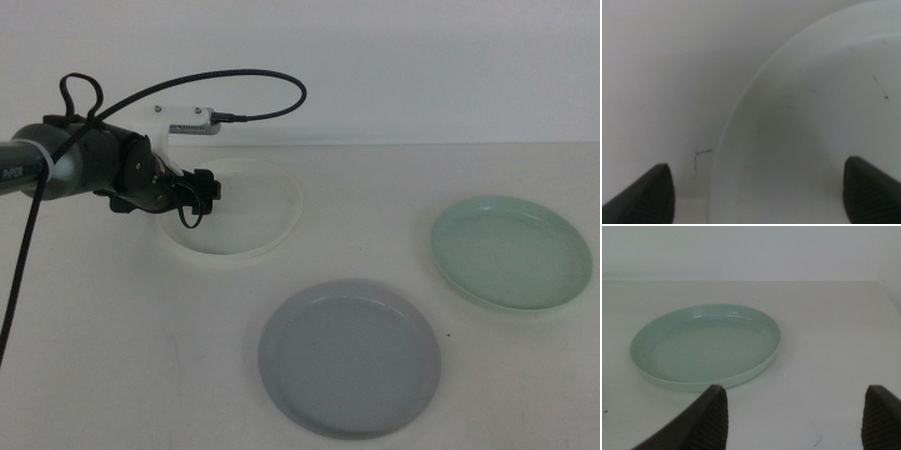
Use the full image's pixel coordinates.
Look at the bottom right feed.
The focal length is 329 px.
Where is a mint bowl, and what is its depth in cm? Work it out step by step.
Position in the image: (705, 346)
Opposite edges: (631, 358), (780, 336)
Size in pixels = sqrt((780 - 631)**2 + (358 - 336)**2) = 151 px
Actual size ~ 18.6 cm
Depth = focal length * actual size / size in pixels = 329 * 18.6 / 151 = 40.5 cm
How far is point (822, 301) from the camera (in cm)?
57.6
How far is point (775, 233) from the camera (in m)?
0.60
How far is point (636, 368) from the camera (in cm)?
40.3
